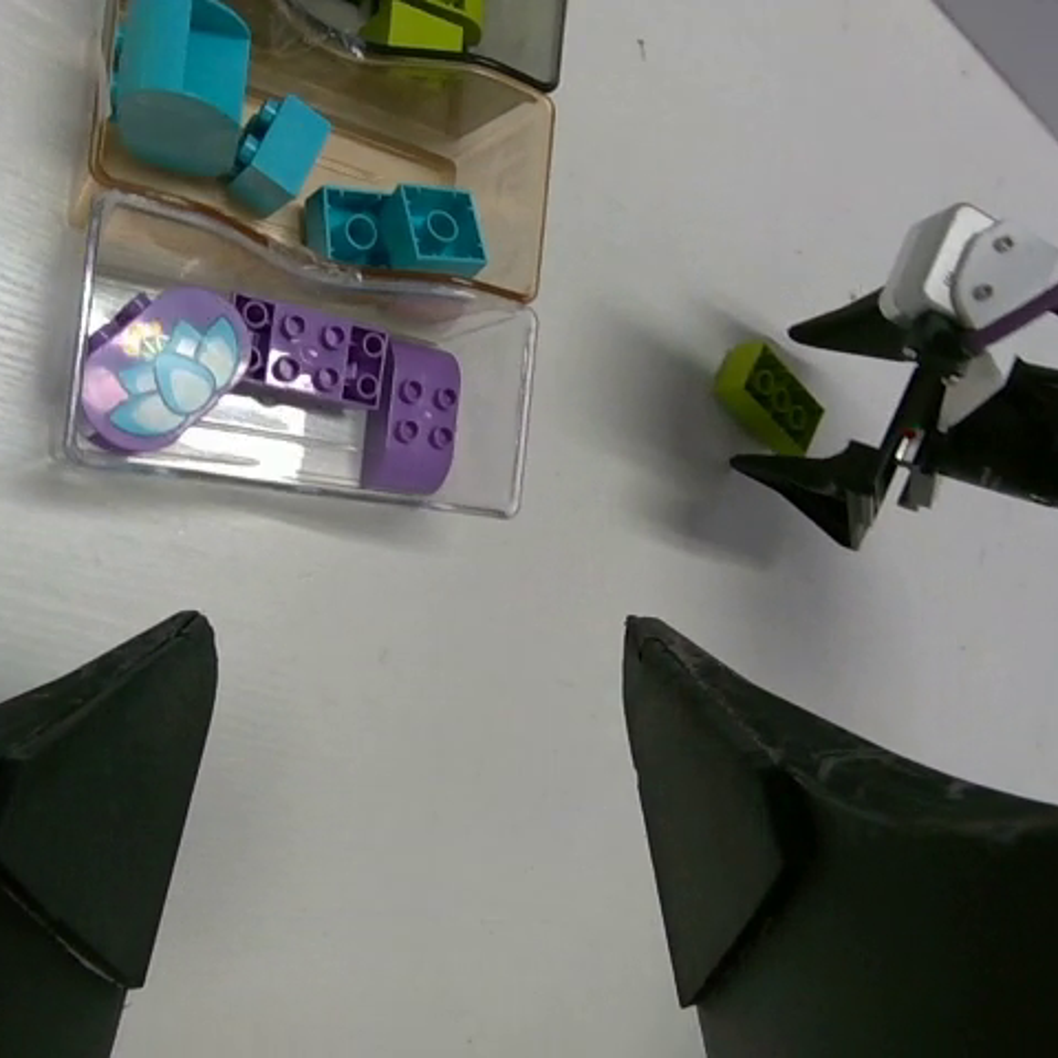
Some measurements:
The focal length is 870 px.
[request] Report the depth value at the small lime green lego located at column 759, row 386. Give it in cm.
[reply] 45.8 centimetres
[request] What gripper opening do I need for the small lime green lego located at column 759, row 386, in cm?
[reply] 4.0 centimetres
